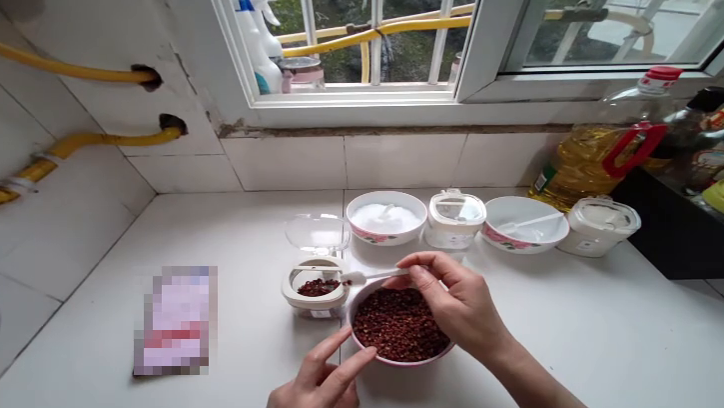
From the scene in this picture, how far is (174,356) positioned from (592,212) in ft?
1.852

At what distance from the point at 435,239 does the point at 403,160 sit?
0.194 m

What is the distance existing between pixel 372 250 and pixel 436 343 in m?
0.194

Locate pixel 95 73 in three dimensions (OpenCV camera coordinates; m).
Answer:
(-0.319, -0.207, 0.380)

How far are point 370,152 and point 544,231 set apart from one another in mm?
317

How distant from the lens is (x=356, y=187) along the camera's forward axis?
600mm

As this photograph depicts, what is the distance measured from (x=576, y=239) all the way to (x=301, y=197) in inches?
17.86

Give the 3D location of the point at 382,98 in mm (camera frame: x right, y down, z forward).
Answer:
(33, -230, 518)

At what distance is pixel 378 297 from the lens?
37.5 cm

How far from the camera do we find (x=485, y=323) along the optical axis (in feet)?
0.818

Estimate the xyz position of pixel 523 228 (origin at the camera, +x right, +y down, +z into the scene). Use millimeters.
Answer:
(249, 50, 481)

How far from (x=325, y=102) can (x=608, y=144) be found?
1.389ft

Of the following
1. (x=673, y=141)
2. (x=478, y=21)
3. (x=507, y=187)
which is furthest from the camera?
(x=507, y=187)

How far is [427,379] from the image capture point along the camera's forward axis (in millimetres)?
322

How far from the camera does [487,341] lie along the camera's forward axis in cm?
24.7

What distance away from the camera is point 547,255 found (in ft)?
1.509

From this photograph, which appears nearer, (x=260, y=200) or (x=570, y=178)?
(x=570, y=178)

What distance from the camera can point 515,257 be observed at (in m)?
0.468

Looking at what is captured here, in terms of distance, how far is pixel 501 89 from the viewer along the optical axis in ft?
1.560

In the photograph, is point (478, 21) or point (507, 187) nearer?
point (478, 21)

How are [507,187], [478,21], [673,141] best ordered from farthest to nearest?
[507,187], [673,141], [478,21]

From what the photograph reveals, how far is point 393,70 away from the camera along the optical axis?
287.25 inches
